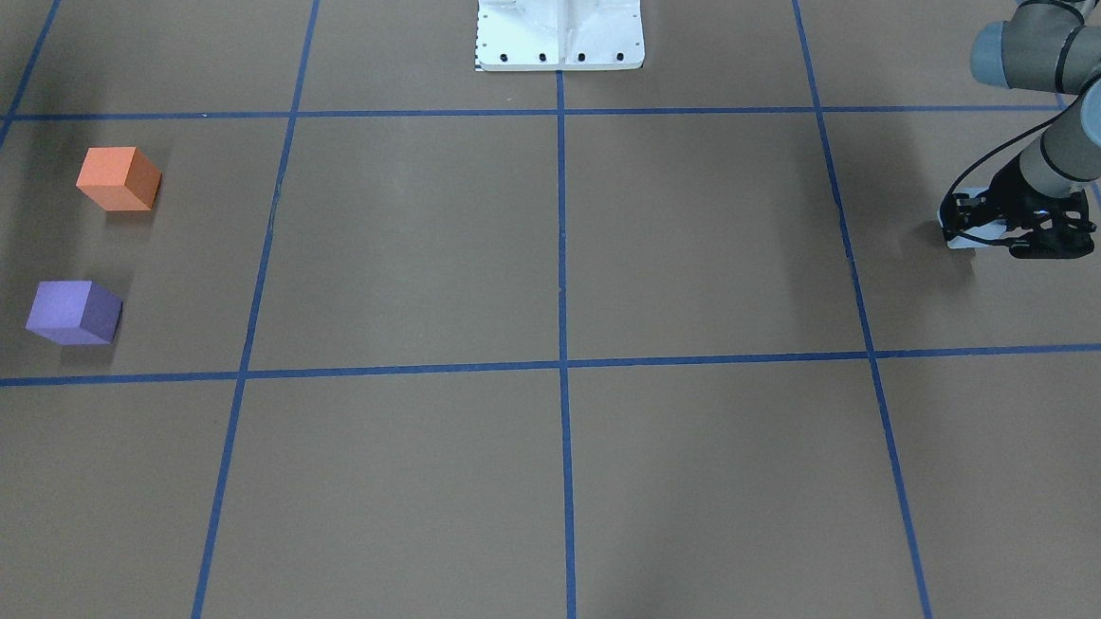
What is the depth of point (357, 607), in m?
0.713
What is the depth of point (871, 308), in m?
0.887
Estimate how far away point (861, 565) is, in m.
0.748
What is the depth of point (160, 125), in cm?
95.6
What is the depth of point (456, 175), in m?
0.941
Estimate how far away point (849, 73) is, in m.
1.062
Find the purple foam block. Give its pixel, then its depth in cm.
(64, 312), 77.0 cm
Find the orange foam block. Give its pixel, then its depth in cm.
(115, 178), 84.3 cm
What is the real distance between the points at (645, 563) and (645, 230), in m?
0.432
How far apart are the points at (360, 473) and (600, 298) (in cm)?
36.3
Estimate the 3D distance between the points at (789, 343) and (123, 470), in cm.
81.6
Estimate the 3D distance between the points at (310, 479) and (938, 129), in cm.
101.5
